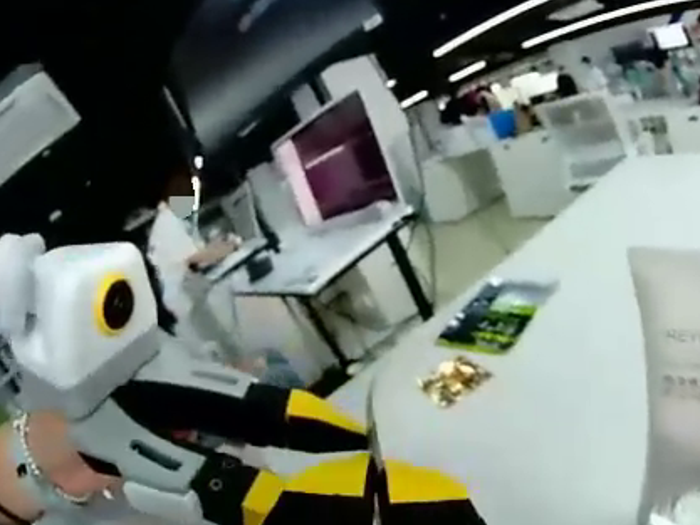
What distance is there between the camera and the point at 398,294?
2090 millimetres

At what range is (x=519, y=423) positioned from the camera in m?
0.256

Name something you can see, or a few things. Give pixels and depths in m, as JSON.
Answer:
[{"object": "small gold packet", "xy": [455, 376], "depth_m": 0.362}, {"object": "green packet", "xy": [499, 316], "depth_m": 0.424}]

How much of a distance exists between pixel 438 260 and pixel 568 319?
2580mm

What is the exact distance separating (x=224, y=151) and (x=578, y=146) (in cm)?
181.9

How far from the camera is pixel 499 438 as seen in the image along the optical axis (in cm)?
25.4

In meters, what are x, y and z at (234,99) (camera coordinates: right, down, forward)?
(-0.260, -0.363, 0.702)

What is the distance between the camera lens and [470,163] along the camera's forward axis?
11.301 ft

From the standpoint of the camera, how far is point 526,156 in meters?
2.475

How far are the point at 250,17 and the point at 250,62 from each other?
0.099 meters

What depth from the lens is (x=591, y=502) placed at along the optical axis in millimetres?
153

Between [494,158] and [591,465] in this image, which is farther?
[494,158]

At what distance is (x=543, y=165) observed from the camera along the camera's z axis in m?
2.379

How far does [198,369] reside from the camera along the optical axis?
17.7 cm

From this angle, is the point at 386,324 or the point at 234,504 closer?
the point at 234,504

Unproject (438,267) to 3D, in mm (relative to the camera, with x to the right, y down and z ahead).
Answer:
(703, 36, 2759)

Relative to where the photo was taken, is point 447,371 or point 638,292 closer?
point 638,292

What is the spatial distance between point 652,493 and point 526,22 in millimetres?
6115
